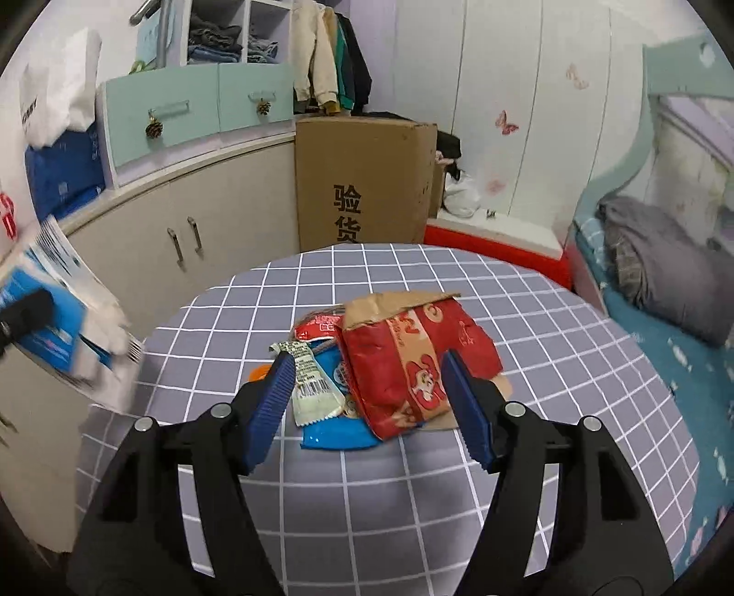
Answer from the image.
Q1. Range to the white sachet located at (x=312, y=390)? (Unit: cm) No need to be exact. Just the number.
A1. 17

Q2. Less than 11 centimetres from the camera: is that where point (x=358, y=385) is?
A2. nope

Q3. Is the table located at (x=459, y=504) out past 5.9 centimetres from the camera?
A3. yep

Q4. Now determine: point (x=232, y=187) or point (x=549, y=346), which is farther from the camera?
A4. point (x=232, y=187)

Q5. Is the camera more than 100 centimetres away from point (x=408, y=146)?
A5. nope

Q6. distance from camera to point (x=220, y=119)? (Unit: cm) No need to be exact. Just the number.
A6. 68

Q7. Depth reading at point (x=524, y=176)? (Unit: cm) No need to be exact. Just the number.
A7. 124

